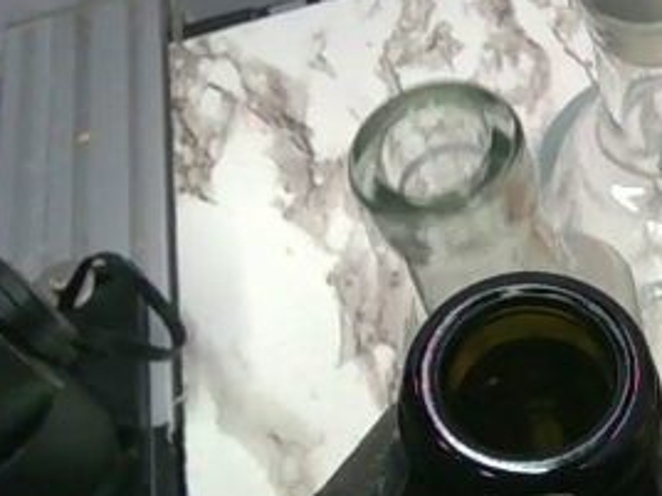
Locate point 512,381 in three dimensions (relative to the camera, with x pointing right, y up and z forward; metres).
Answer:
(0.022, -0.016, 0.129)

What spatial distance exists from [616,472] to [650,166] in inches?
6.64

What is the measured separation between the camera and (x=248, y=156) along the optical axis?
554 mm

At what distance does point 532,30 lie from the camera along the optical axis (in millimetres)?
538

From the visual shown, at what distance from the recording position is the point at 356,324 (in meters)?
0.477

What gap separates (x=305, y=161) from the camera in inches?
21.26

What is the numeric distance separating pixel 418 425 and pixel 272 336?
1.230 feet

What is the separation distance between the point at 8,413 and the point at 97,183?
0.699ft

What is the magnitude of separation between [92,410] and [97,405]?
0.042 feet

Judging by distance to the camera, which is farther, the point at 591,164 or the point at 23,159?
the point at 23,159

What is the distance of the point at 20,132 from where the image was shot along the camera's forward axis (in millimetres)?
614

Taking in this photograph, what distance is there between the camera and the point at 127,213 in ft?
1.825

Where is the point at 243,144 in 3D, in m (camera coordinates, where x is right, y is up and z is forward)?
(-0.040, 0.051, 0.560)

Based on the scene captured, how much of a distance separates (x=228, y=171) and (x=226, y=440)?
14.6cm

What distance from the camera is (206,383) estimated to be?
48.8cm

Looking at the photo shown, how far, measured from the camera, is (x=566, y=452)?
4.30 inches

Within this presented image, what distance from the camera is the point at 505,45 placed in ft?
1.771

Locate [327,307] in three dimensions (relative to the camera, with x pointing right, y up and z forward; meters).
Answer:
(0.000, -0.026, 0.488)

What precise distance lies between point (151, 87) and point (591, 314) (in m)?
0.505
